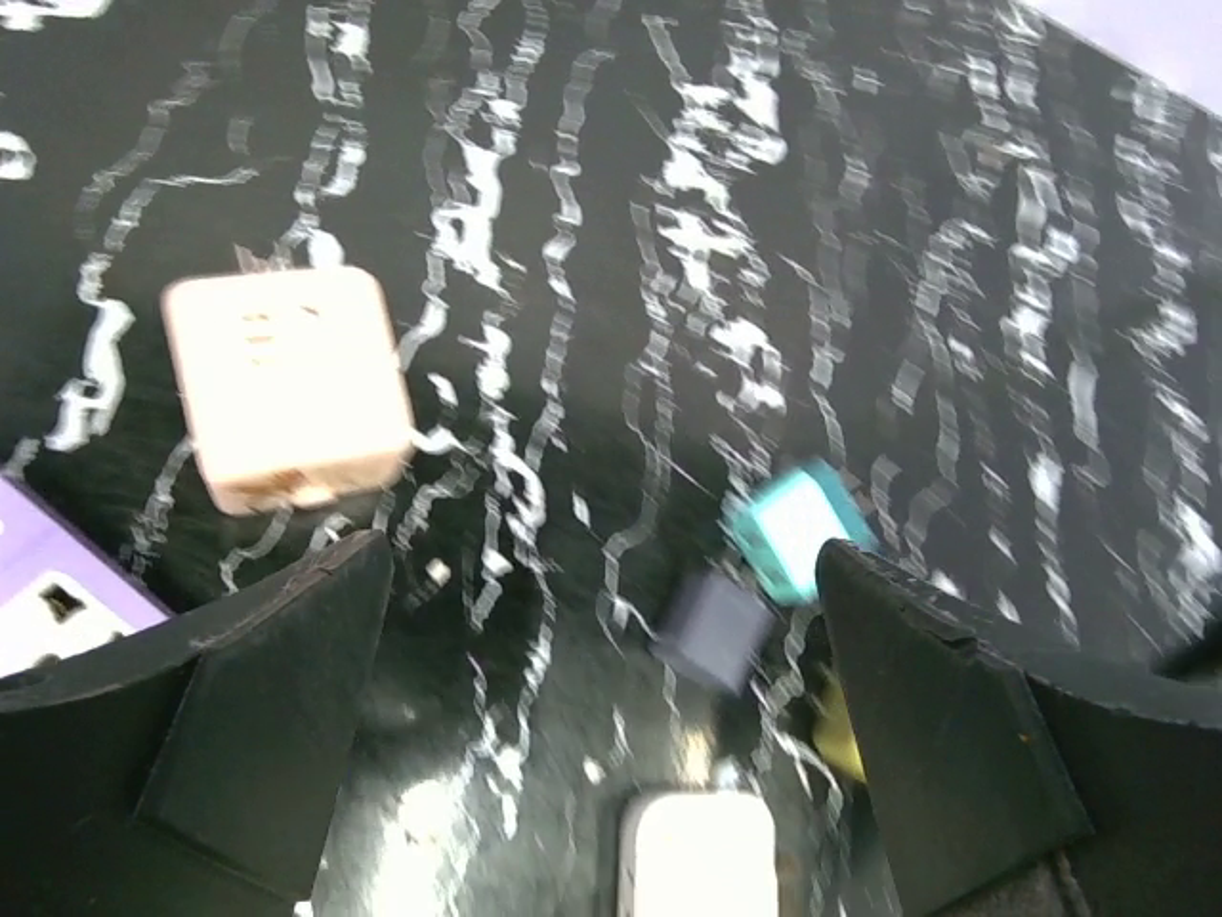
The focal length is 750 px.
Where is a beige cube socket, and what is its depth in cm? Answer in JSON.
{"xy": [287, 362], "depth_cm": 20.5}
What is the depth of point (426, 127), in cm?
30.4
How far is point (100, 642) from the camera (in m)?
0.19
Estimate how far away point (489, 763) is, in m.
0.25
